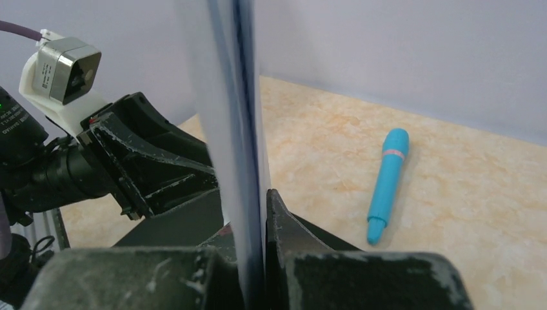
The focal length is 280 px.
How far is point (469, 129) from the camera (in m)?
0.53
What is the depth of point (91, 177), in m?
0.25
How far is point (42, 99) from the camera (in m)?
0.21
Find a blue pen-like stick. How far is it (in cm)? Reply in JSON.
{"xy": [395, 142], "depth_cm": 50.1}
